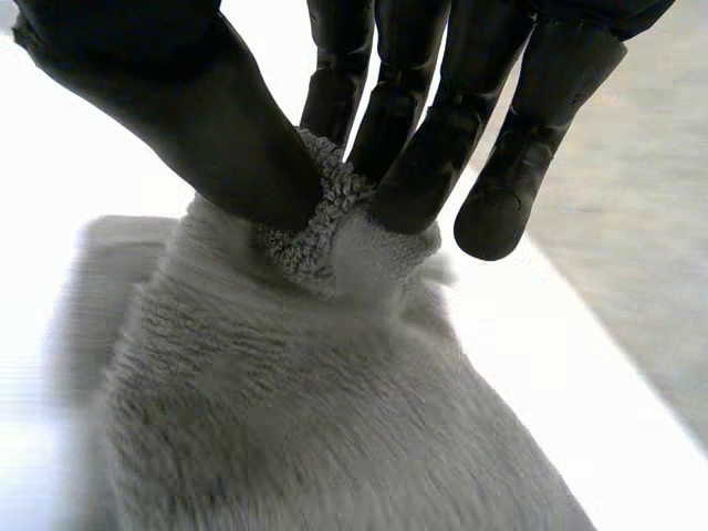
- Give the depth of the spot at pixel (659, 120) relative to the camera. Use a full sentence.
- Measured from the camera, the spot at pixel (659, 120) is 59.6 cm away.
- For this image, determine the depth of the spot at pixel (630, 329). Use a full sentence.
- Looking through the camera, the spot at pixel (630, 329) is about 58.0 cm away.
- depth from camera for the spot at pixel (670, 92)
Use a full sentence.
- In camera coordinates, the spot at pixel (670, 92) has a depth of 59.1 cm.
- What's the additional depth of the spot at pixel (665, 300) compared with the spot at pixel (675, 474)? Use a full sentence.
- Compared with the spot at pixel (675, 474), the spot at pixel (665, 300) is farther from the lens by 14.1 cm.
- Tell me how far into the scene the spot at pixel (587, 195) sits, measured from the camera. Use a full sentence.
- The image puts the spot at pixel (587, 195) at a depth of 65.1 cm.
